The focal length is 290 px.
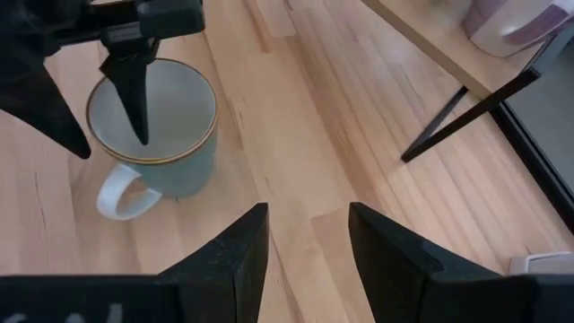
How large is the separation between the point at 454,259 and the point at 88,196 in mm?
335

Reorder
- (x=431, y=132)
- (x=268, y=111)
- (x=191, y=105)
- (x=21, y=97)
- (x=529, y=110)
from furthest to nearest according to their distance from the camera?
(x=529, y=110), (x=431, y=132), (x=268, y=111), (x=191, y=105), (x=21, y=97)

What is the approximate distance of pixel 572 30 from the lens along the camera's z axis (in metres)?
0.238

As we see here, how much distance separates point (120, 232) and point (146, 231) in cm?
2.4

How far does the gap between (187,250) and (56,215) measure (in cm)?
13.3

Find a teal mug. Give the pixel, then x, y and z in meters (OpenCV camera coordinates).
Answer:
[158,135], at (-0.096, -0.022, 0.219)

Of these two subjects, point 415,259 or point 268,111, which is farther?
point 268,111

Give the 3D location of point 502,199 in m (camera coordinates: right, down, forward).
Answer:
(0.299, 0.049, 0.395)

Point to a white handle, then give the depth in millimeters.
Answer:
(117, 199), 212 millimeters

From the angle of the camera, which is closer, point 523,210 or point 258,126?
point 258,126

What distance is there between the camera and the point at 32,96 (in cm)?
17.7

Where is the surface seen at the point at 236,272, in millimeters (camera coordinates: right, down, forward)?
(-10, 22, 59)

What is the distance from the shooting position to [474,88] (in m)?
0.266

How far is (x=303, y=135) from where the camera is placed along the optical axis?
376 millimetres

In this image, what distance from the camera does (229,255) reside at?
0.065 m

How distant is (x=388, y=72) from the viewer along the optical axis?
1.476 ft

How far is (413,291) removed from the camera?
6.5 cm

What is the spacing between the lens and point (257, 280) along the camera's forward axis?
8.3 centimetres

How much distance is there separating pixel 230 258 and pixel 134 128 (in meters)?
0.179
